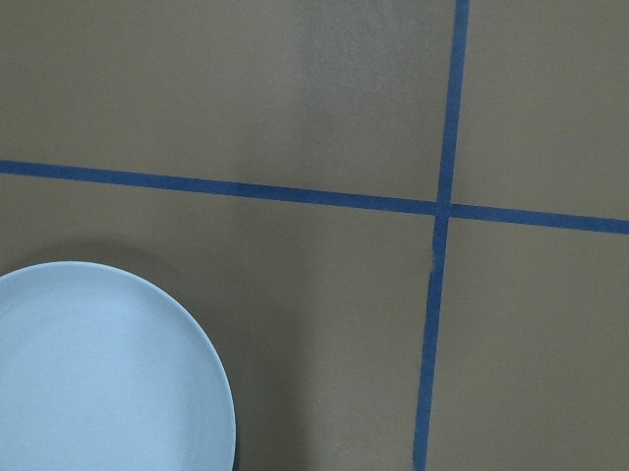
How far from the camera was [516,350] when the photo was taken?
0.323 m

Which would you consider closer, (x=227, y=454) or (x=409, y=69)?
(x=227, y=454)

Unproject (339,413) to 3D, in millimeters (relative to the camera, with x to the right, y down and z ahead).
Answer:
(17, 129, 325)

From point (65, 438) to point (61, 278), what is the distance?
11.7 centimetres

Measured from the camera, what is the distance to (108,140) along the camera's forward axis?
339mm

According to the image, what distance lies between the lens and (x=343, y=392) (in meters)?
0.326

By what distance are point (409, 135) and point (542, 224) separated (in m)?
0.114

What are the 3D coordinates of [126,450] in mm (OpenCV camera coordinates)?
(-136, 156, 325)

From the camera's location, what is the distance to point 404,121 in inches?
13.09

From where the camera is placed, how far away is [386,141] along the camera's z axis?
1.091ft

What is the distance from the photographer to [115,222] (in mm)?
336

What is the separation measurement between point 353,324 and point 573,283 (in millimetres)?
160

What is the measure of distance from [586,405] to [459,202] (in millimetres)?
169

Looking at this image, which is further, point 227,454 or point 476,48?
point 476,48

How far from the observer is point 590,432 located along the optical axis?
0.319 meters

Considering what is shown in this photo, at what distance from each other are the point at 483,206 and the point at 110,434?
31.4 cm

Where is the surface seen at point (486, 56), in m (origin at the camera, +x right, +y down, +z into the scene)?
(0.125, -0.130, 0.332)

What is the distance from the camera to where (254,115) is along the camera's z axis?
336 millimetres

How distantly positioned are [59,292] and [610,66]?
43.0 centimetres

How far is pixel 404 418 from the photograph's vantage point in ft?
1.061

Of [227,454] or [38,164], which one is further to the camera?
[38,164]
